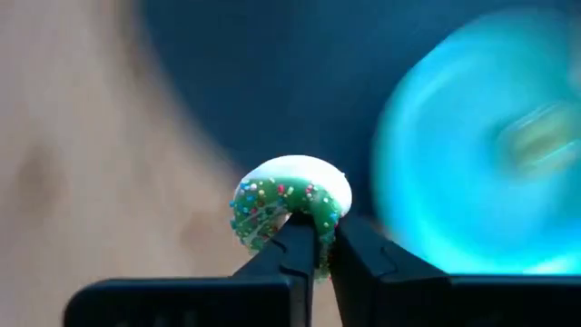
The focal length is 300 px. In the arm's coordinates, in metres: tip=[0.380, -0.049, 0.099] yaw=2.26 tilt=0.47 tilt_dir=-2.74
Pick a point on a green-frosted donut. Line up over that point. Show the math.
Green-frosted donut: pixel (290, 202)
Spot straight below the gripper: (291, 204)
Error right in the image ≈ -0.015 m
Error up in the image ≈ 0.005 m
Image right, in the arm's axes = (cos(yaw), sin(yaw)) = (cos(2.26), sin(2.26)) = (-0.636, 0.772)
Image up, in the arm's axes = (-sin(yaw), cos(yaw)) = (-0.772, -0.636)
Move = error right × image right + error up × image up = -0.015 × (-0.636, 0.772) + 0.005 × (-0.772, -0.636) = (0.006, -0.015) m
Target = tip + move = (0.380, -0.049) + (0.006, -0.015) = (0.386, -0.064) m
Length of the move = √(0.006² + (-0.015)²) = 0.016 m
Lined up already (within 0.02 m)? 0.016 < 0.02, so yes
